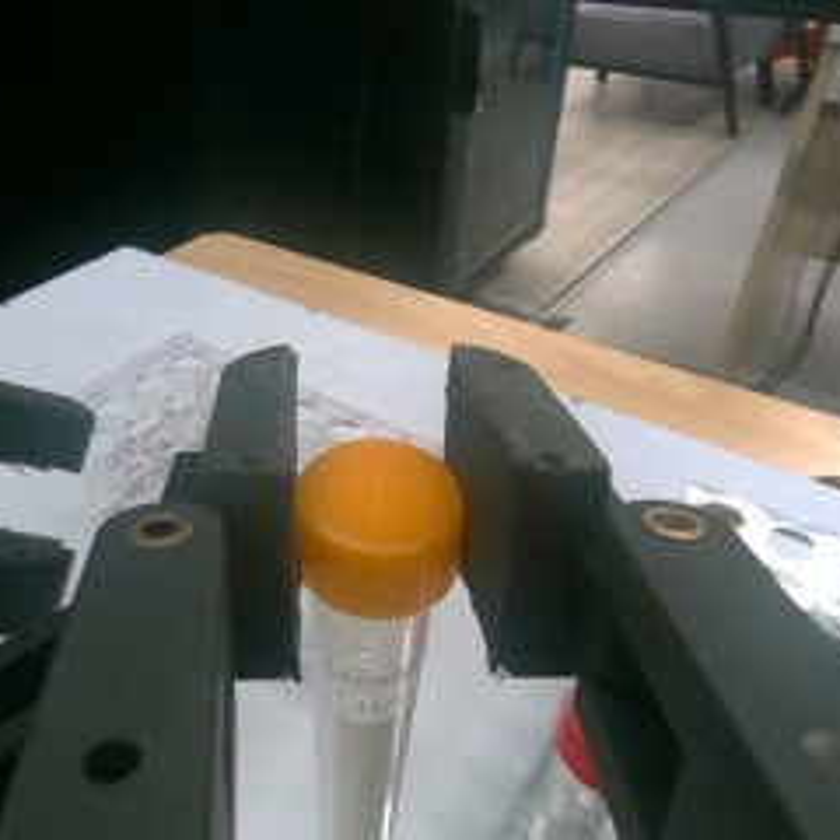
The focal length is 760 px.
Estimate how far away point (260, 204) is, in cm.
158.4
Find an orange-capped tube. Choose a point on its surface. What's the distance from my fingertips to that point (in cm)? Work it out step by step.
Where the fingertips would meet: at (377, 464), depth ≈ 11.2 cm
Orange-capped tube: at (376, 488), depth ≈ 9.1 cm
Ahead = object depth - fingertip depth = 9.1 - 11.2 = -2.1 cm
Right of the fingertips ≈ -0.2 cm
Down from the fingertips ≈ 0.2 cm
Straight-line distance = √(ahead² + right² + down²) = √((-2.1)² + (-0.2)² + 0.2²) = 2.1 cm
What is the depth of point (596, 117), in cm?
337.6
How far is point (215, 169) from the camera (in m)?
1.561
